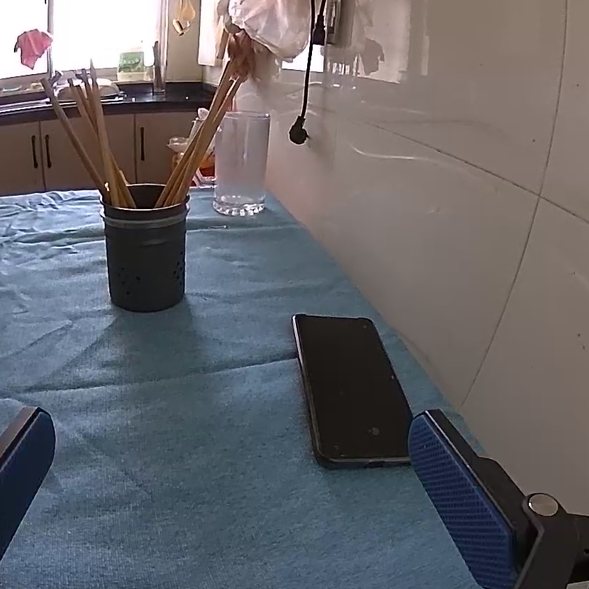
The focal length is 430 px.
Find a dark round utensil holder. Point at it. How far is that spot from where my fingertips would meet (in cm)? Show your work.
Where the fingertips would meet: at (234, 405), depth ≈ 12.9 cm
Dark round utensil holder: at (143, 237), depth ≈ 35.9 cm
Forward = object depth − fingertip depth = 35.9 − 12.9 = 23.0 cm
Right of the fingertips ≈ -7.5 cm
Down from the fingertips ≈ -7.9 cm
Total distance = √(forward² + right² + down²) = √(23.0² + (-7.5)² + (-7.9)²) = 25.4 cm
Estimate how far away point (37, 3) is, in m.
1.660
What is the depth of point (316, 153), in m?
0.806
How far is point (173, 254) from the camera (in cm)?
38.2
